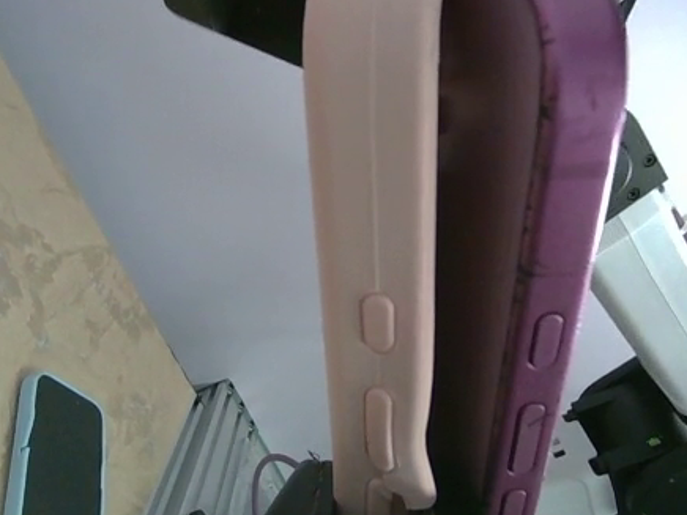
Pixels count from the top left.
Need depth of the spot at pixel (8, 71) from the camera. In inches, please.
Approx. 22.6 inches
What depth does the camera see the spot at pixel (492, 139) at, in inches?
Approx. 2.4 inches
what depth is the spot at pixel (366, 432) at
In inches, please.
Approx. 2.8 inches
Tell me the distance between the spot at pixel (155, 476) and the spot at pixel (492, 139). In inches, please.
Approx. 21.2 inches
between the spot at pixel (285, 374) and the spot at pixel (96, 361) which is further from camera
The spot at pixel (285, 374)
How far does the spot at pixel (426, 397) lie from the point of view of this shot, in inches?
Approx. 2.7 inches
